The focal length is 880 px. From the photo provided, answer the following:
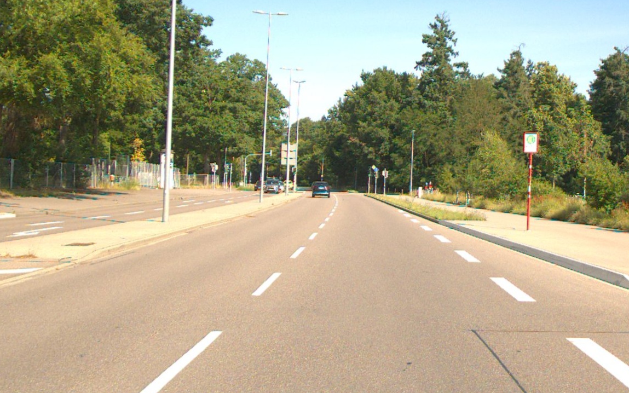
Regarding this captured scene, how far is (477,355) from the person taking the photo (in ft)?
26.2

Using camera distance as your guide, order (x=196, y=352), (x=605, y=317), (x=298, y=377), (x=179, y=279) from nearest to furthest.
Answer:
(x=298, y=377)
(x=196, y=352)
(x=605, y=317)
(x=179, y=279)

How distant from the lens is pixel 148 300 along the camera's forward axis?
38.6 feet

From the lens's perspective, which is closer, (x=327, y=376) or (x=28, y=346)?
(x=327, y=376)

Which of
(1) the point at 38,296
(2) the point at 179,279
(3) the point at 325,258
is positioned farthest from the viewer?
(3) the point at 325,258

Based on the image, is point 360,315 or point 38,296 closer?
point 360,315

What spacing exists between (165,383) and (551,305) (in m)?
6.38

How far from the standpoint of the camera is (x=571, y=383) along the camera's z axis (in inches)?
271

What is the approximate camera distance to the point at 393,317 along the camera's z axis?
1028 cm

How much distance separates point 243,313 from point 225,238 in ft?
45.7

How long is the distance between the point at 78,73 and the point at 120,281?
3563cm

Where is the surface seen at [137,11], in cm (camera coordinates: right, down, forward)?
(-1105, -1109, 5669)

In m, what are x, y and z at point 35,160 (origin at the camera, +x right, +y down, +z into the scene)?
(-19.36, -2.43, 64.02)

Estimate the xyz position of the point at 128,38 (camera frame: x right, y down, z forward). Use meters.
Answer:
(-11.86, -9.70, 58.01)

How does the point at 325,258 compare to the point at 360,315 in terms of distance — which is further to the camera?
the point at 325,258

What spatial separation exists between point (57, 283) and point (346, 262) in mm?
5836

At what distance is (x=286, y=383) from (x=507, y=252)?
14228 millimetres

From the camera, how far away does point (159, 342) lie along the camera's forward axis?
867 cm

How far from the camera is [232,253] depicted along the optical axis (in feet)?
63.5

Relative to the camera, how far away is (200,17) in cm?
5950

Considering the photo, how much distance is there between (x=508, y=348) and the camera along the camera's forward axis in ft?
27.3

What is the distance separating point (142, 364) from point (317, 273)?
25.5ft

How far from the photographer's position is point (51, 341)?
344 inches
